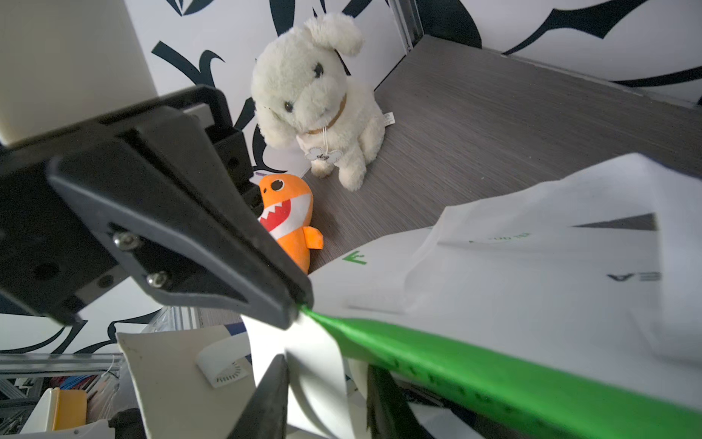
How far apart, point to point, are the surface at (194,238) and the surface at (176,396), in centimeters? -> Close to 12.9 centimeters.
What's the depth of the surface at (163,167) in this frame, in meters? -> Maybe 0.079 meters.
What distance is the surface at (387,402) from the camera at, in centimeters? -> Roughly 6.9 centimeters.
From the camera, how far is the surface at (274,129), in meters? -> About 0.336 meters from the camera.
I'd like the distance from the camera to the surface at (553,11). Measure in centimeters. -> About 32.5 centimeters from the camera.
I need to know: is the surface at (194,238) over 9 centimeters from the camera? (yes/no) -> no
